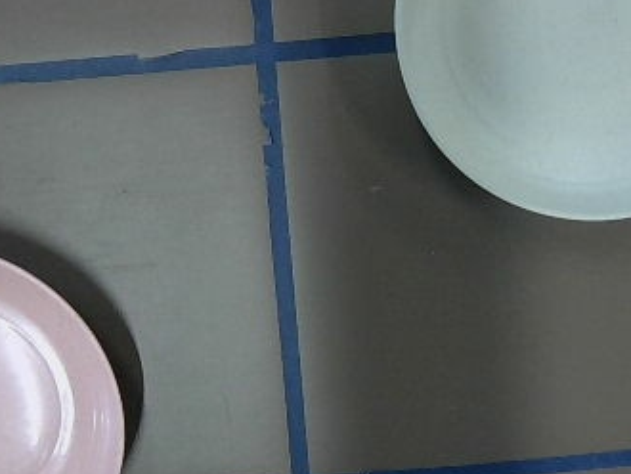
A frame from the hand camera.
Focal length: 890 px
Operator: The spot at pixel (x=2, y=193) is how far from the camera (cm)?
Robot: Roughly 46.2 centimetres.
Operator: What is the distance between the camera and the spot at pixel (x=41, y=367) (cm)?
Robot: About 47.9 centimetres from the camera.
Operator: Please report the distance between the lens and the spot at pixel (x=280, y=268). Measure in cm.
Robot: About 47.5 centimetres.
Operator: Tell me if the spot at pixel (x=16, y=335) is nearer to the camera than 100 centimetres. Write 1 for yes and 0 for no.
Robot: 1
